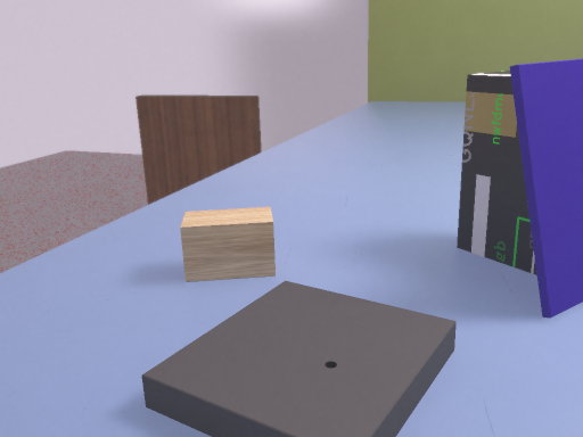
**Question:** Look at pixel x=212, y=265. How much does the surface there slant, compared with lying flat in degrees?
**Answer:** 90 deg

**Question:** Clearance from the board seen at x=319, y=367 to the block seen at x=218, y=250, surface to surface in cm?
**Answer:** 4.5 cm

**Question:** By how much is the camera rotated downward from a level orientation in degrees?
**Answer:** 18 deg

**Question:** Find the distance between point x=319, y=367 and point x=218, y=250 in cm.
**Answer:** 14.9 cm

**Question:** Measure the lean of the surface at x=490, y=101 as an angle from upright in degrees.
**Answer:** 0 deg

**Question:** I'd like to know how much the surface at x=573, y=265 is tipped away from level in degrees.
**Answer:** 76 deg

